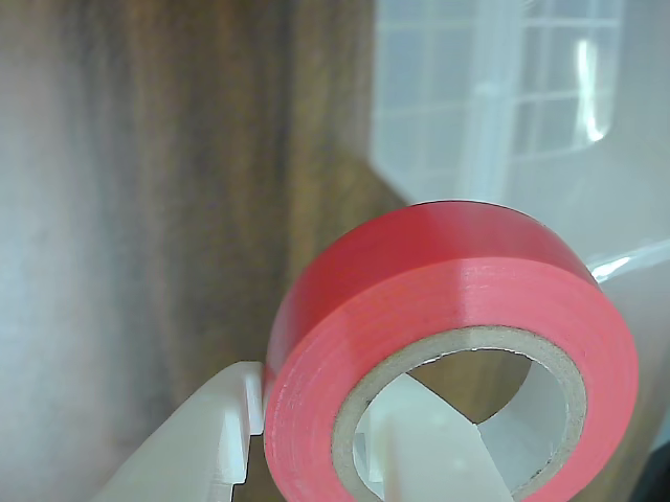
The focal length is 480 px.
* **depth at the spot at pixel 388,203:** 202 mm
